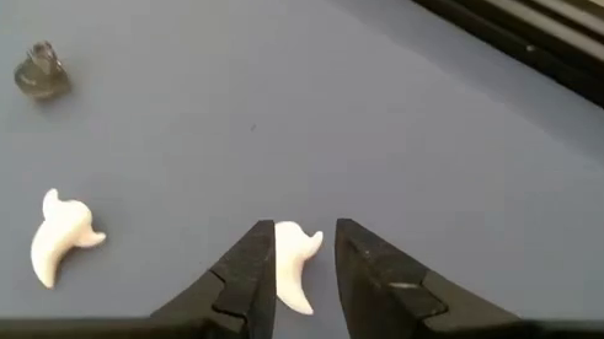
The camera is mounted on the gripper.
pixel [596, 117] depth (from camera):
174 millimeters
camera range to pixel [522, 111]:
175 millimeters
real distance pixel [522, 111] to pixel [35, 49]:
214 millimeters
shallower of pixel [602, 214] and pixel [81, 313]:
Pixel [81, 313]
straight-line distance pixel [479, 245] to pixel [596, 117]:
78 millimeters
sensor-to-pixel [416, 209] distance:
155 millimeters
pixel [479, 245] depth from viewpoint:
149 millimeters
